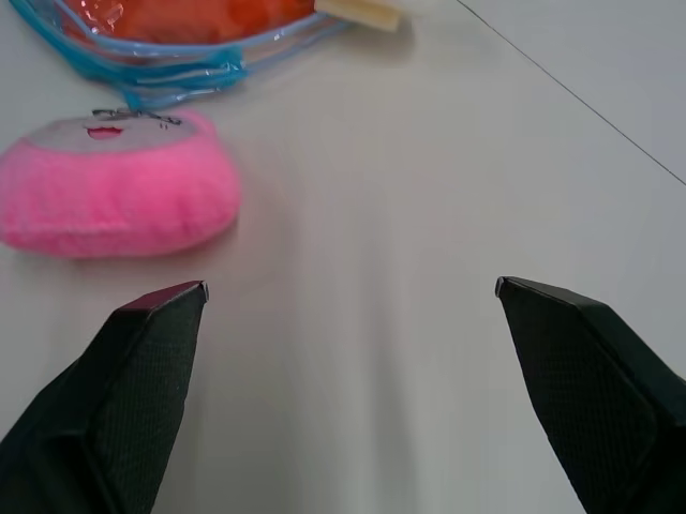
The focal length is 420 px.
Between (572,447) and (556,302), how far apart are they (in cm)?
2.5

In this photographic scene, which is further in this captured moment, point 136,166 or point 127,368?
point 136,166

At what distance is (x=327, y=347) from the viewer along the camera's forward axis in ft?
0.644

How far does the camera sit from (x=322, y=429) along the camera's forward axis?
0.179m

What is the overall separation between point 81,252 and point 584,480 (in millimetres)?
180

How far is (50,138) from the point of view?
16.0 centimetres

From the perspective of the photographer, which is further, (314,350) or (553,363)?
(314,350)

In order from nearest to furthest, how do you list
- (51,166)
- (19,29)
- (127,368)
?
(127,368)
(51,166)
(19,29)

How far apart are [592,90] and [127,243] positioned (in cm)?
31.3

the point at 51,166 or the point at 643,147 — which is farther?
the point at 643,147

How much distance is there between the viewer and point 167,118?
18.4cm

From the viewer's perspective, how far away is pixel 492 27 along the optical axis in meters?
0.322

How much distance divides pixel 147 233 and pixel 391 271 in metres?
0.115

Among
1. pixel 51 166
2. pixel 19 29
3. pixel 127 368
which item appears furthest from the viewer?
pixel 19 29

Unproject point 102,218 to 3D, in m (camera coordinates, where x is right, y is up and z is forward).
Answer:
(-0.088, 0.015, 0.158)

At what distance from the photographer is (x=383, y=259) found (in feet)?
0.717

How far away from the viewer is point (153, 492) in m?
0.071

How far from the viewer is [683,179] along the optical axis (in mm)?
258

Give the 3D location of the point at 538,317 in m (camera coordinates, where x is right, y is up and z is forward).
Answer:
(0.041, -0.012, 0.085)

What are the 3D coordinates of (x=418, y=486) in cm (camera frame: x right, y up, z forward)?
(3.3, -9.1, 16.7)

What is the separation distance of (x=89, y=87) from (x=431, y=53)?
22.6cm

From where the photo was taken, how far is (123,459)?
61 mm

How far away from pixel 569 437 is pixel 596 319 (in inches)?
0.84
